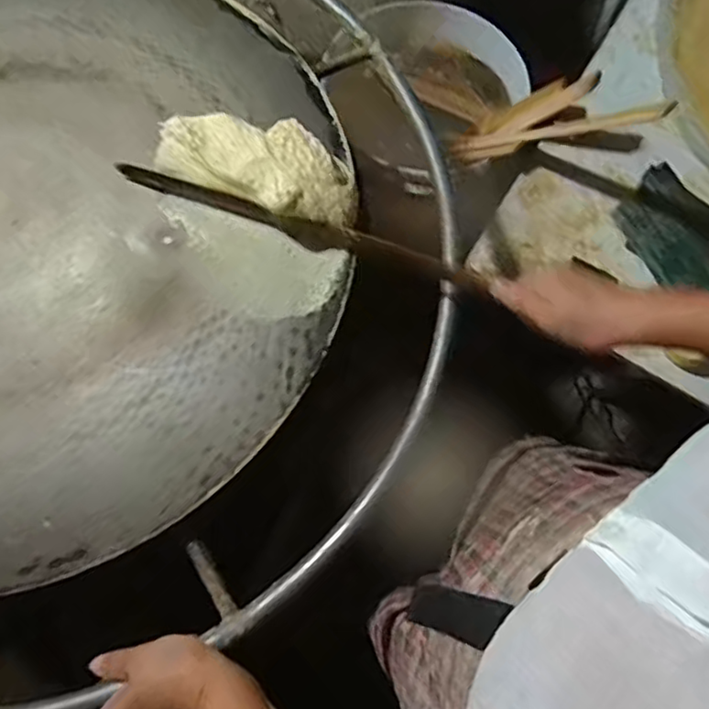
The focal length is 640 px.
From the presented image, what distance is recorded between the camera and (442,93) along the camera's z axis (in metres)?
0.916

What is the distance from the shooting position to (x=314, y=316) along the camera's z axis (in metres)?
0.555

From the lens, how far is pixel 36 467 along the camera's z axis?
514 mm

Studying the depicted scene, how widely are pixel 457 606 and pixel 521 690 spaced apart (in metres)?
0.228

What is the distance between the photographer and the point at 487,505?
640mm

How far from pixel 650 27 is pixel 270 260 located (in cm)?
68.0

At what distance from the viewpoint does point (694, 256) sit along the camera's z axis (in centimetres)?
75.3

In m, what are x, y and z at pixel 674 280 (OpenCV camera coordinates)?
(0.373, -0.086, 0.736)

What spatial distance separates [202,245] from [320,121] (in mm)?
172

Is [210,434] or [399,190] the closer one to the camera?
[210,434]

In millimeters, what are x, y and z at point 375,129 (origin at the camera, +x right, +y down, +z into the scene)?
(29, -318, 889)

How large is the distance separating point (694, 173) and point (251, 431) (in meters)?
0.654

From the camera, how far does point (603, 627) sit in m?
0.240

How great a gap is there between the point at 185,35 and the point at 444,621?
602 millimetres

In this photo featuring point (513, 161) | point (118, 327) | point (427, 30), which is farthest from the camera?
point (427, 30)

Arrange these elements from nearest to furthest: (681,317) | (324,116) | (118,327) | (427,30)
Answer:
1. (681,317)
2. (118,327)
3. (324,116)
4. (427,30)

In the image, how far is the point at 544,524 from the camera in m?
0.450

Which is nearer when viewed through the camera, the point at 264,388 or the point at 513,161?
the point at 264,388

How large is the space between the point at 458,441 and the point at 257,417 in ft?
2.943

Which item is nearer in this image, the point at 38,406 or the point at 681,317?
the point at 681,317

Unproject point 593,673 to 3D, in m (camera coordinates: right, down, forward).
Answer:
(0.084, 0.112, 0.228)

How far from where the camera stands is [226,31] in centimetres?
64.7

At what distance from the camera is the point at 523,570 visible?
1.355ft
